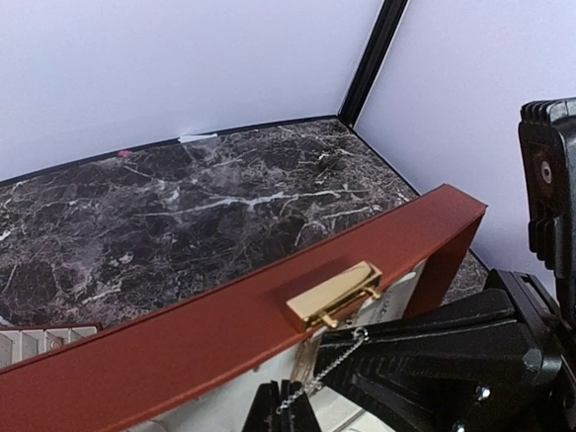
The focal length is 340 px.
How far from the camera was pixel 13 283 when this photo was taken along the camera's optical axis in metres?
0.262

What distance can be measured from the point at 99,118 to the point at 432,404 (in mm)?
471

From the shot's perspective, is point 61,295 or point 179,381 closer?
point 179,381

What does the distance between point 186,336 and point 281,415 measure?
3.2 centimetres

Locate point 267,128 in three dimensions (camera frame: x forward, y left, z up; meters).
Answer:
(0.561, 0.035, 0.149)

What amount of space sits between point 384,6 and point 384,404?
634mm

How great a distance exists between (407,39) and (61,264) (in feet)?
2.143

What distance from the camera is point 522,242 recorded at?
0.476m

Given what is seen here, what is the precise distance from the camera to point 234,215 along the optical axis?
1.342 ft

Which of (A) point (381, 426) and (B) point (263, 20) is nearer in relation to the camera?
(A) point (381, 426)

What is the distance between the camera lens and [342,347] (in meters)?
0.118

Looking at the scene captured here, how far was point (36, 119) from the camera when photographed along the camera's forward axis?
0.335 metres

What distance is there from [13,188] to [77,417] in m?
0.413

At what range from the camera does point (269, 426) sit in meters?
0.068

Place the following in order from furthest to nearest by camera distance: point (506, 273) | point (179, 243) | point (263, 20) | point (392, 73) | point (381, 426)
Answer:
point (392, 73), point (263, 20), point (179, 243), point (381, 426), point (506, 273)

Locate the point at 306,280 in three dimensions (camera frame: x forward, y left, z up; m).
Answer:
(0.107, -0.006, -0.020)

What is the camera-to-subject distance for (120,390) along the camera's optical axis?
71mm

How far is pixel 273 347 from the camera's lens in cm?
8.4

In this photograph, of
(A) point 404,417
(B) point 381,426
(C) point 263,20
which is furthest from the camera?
(C) point 263,20

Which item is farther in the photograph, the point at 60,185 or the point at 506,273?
the point at 60,185

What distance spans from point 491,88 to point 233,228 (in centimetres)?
45.6

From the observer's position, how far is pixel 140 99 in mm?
419

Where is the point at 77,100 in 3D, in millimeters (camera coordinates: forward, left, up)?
(359, 268, 149)
